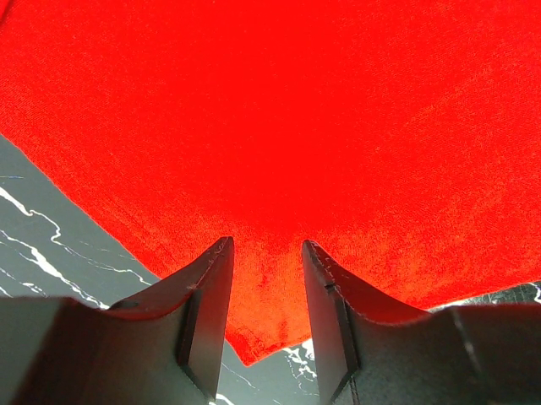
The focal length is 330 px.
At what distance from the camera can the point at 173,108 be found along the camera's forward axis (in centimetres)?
14.3

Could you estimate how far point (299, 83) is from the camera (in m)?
0.127

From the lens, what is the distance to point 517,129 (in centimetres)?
12.2

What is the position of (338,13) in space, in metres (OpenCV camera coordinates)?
(0.023, -0.066, 0.111)

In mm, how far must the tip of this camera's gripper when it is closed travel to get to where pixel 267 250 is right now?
33

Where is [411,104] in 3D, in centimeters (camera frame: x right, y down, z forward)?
(5.3, -3.8, 12.4)

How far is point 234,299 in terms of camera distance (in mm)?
213

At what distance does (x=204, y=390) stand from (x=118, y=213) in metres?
0.127

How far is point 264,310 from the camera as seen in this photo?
213mm

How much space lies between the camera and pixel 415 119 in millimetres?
127

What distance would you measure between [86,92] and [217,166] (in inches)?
2.62

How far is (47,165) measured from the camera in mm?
175

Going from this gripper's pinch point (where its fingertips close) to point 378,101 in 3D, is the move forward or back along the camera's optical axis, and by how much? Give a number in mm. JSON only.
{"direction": "back", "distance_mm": 24}

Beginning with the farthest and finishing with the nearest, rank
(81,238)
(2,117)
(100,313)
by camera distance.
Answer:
(81,238), (2,117), (100,313)

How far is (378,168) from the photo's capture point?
141mm

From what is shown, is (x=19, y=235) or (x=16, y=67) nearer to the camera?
(x=16, y=67)

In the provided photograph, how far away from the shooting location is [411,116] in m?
0.126

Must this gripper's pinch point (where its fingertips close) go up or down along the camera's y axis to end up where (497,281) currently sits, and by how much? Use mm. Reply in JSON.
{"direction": "down", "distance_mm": 19}

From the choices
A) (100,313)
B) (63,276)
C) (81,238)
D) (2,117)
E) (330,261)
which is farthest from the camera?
(63,276)

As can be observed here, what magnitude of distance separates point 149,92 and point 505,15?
0.434 ft

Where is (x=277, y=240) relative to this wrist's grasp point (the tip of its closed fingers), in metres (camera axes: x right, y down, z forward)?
(0.005, -0.001, 0.027)

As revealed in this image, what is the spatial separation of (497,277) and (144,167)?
185 mm

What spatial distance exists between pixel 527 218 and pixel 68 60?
20.9 cm

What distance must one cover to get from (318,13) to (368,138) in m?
0.051

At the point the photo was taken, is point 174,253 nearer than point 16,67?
No

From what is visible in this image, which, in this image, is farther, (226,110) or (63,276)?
(63,276)

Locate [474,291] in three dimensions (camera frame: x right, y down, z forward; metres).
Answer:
(0.106, 0.045, 0.171)
